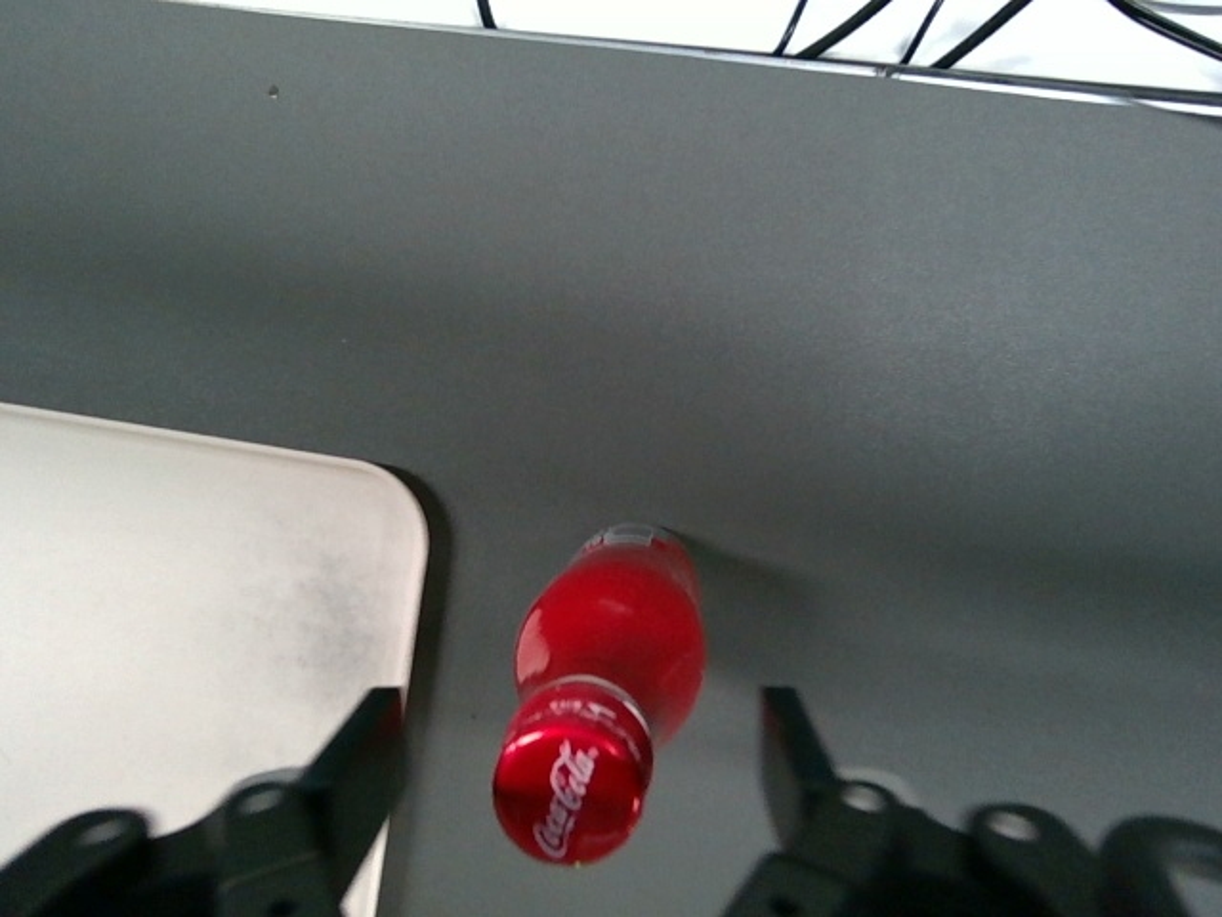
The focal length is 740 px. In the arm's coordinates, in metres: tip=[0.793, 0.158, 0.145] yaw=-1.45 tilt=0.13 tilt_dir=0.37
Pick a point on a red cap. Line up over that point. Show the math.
Red cap: pixel (573, 788)
Going straight down, the gripper lands at: (573, 712)
Gap right in the picture ≈ 0.004 m
Gap up in the picture ≈ 0.002 m
Picture right, in the arm's axes = (cos(yaw), sin(yaw)) = (cos(-1.45), sin(-1.45)) = (0.121, -0.993)
Picture up, in the arm's axes = (-sin(yaw), cos(yaw)) = (0.993, 0.121)
Move = gap right × picture right + gap up × picture up = 0.004 × (0.121, -0.993) + 0.002 × (0.993, 0.121) = (0.002, -0.004) m
Goal = tip + move = (0.793, 0.158) + (0.002, -0.004) = (0.795, 0.154) m
Length of the move = √(0.002² + (-0.004)²) = 0.004 m
Lined up before the move (within 0.02 m)? 0.004 < 0.02, so yes
